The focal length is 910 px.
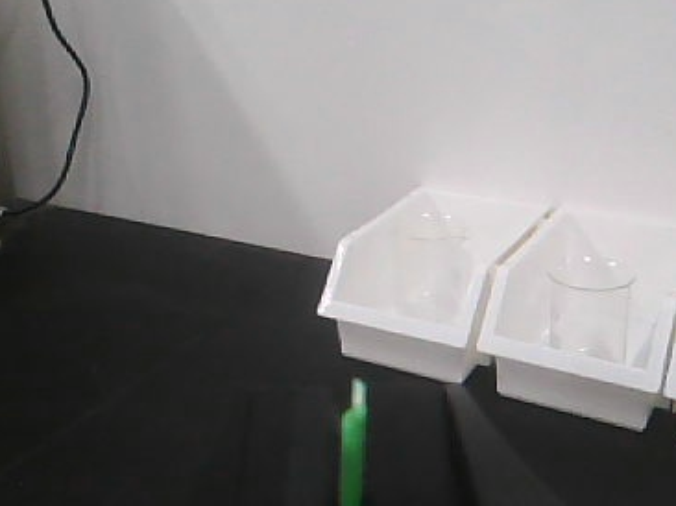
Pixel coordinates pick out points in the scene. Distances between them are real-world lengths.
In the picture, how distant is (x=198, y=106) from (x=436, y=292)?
0.401 metres

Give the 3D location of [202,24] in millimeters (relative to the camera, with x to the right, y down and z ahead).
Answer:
(-167, -281, 1114)

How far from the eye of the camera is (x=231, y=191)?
3.878 ft

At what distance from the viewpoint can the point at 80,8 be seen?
120.0 cm

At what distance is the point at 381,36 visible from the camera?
998 mm

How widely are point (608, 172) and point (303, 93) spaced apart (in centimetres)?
36.6

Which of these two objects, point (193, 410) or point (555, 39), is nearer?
point (193, 410)

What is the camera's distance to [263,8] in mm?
1062

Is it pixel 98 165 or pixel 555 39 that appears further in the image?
pixel 98 165

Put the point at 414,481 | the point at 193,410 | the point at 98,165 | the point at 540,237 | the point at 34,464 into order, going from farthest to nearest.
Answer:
the point at 98,165
the point at 540,237
the point at 193,410
the point at 34,464
the point at 414,481

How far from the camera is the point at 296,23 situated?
104.7 cm

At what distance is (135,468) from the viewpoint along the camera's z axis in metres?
0.751

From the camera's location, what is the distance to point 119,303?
103.6 cm

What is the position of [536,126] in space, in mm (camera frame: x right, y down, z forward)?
(208, -132, 947)

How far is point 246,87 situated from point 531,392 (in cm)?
52.6

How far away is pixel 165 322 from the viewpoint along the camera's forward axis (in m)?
0.994

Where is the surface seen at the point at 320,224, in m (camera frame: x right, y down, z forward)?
(-0.021, -0.036, 1.132)

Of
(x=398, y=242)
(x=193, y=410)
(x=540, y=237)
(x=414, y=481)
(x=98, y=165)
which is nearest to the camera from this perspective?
(x=414, y=481)

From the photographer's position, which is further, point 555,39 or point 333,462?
point 555,39

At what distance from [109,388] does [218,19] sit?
47.7 cm

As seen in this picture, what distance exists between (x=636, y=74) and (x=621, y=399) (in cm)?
32.0

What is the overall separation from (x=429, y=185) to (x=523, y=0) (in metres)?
0.234

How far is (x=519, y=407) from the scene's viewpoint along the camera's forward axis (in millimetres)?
815
